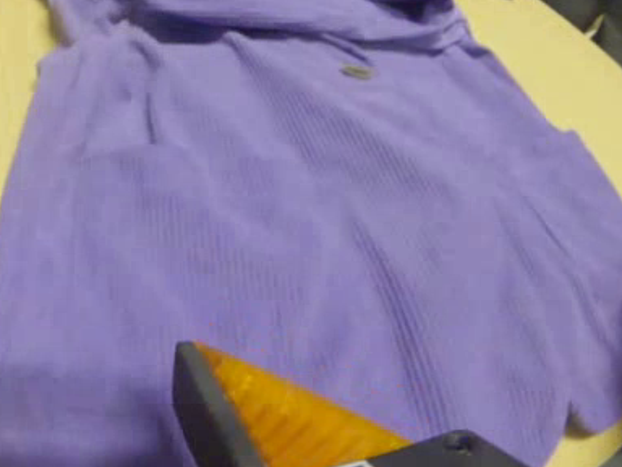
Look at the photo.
So how far is the purple buttoned garment seen at (297, 197) from pixel (358, 286) in m? Round it.
0.06 m
How far into the scene is pixel (491, 175), counting from the camera in m? Round it.
0.34 m
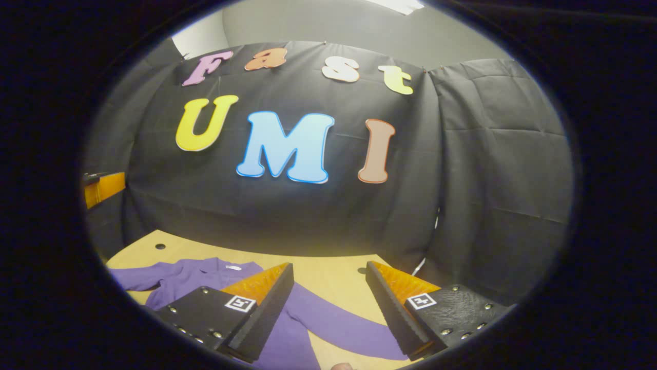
So how far is the table seen at (328, 272) from pixel (408, 117) in m? Round it.
0.87 m
How far into the scene is pixel (220, 97), counting from the camera in m? Round it.
0.51 m
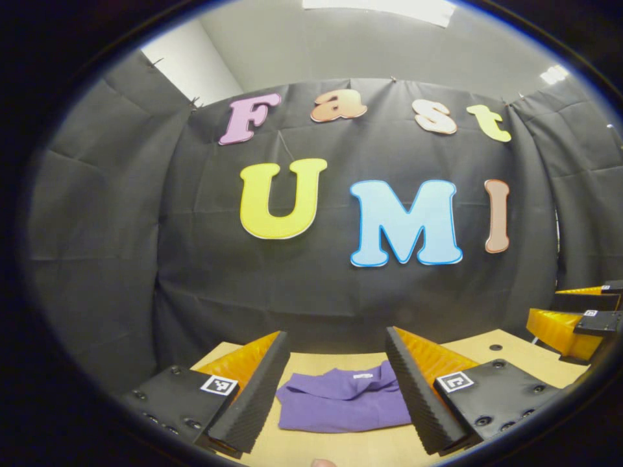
So how far is pixel (220, 203) from pixel (490, 244) in m? Round it.
1.10 m
How far into the scene is pixel (490, 244), counting from the camera in m? Round it.
0.56 m
